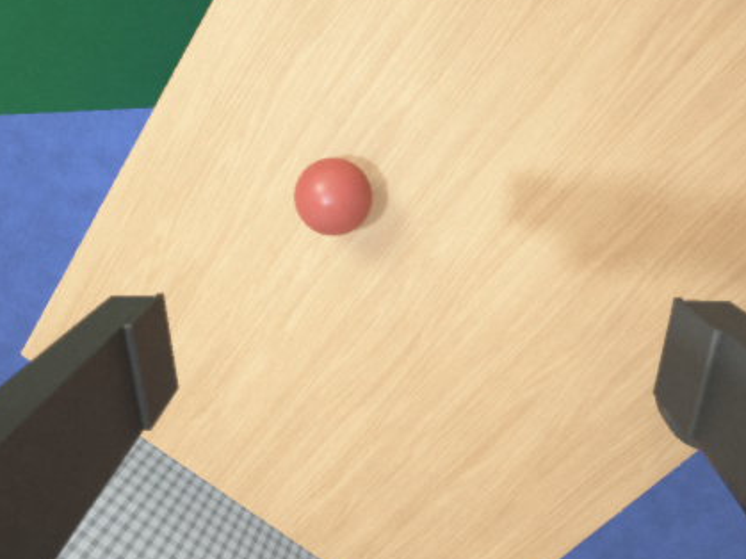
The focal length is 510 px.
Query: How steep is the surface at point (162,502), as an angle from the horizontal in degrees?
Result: 90
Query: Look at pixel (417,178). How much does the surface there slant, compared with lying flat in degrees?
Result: 0
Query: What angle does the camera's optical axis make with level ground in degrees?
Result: 68
